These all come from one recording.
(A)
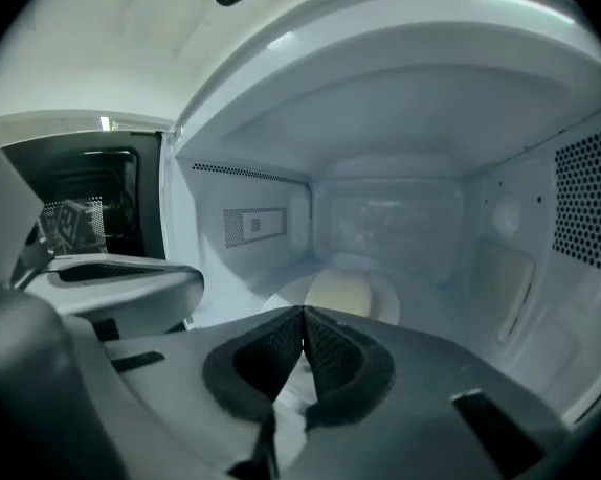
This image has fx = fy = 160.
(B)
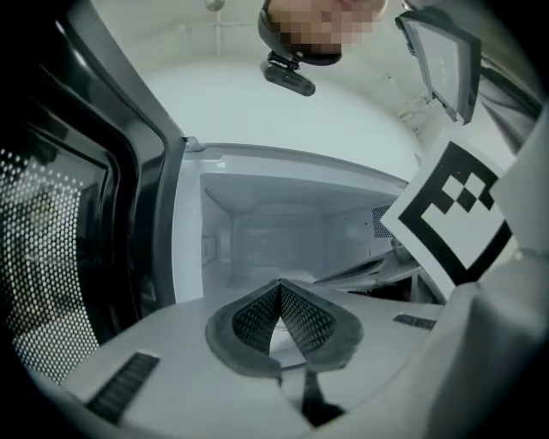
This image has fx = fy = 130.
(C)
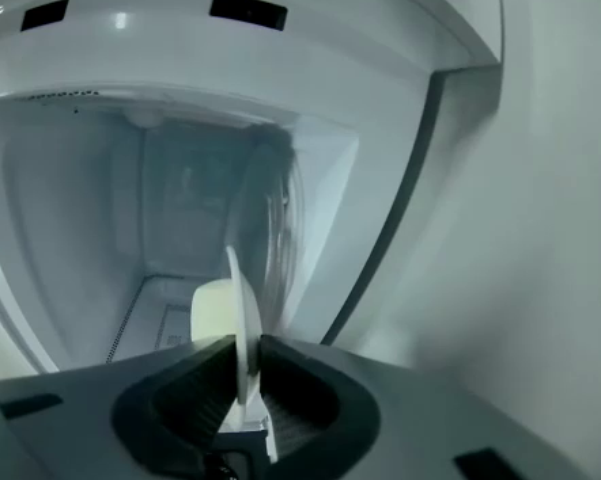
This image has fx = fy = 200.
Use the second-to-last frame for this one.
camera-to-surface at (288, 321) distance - 3 inches
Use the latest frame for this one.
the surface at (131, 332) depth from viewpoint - 9 inches
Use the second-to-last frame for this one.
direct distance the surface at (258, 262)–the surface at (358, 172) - 13 inches
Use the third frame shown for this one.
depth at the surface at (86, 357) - 5 inches
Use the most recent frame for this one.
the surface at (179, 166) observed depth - 11 inches
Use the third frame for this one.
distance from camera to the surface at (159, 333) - 10 inches
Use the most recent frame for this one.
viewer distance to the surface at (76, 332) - 5 inches
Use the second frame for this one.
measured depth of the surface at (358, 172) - 6 inches
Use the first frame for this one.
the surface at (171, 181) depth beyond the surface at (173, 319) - 2 inches
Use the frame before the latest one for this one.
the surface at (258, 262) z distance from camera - 15 inches
